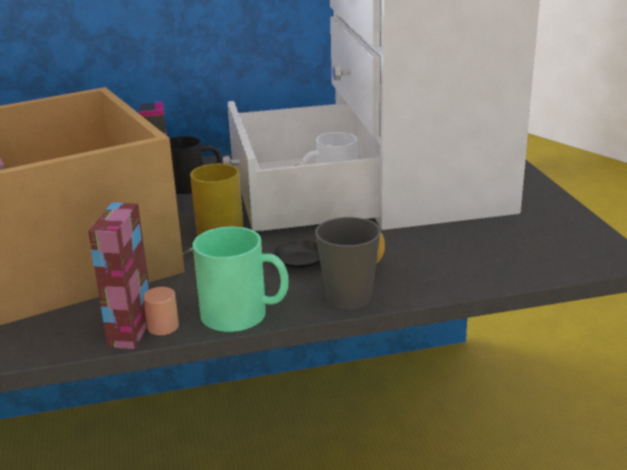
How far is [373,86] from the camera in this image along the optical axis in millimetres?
1295

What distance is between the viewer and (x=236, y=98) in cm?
171.4

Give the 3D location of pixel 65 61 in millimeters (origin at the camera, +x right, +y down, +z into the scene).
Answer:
(-481, -337, 1602)

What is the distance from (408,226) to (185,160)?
0.429m

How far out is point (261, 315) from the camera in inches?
45.22

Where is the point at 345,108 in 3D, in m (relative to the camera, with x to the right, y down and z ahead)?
(0.062, -0.248, 1.614)

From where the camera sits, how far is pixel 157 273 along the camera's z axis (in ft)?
4.126

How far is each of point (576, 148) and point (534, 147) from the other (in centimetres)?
16.5

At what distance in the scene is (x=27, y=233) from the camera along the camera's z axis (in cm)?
113.0

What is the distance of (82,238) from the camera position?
1.174m

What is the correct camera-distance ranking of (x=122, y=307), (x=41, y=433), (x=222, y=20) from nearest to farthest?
(x=122, y=307) → (x=222, y=20) → (x=41, y=433)

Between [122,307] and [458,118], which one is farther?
[458,118]

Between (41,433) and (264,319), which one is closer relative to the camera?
(264,319)

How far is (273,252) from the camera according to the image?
1292mm

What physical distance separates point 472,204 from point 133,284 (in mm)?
608

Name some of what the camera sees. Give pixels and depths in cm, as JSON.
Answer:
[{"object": "box", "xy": [120, 273], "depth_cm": 104.6}]

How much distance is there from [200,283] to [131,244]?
0.108 meters

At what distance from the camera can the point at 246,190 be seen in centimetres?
139.6
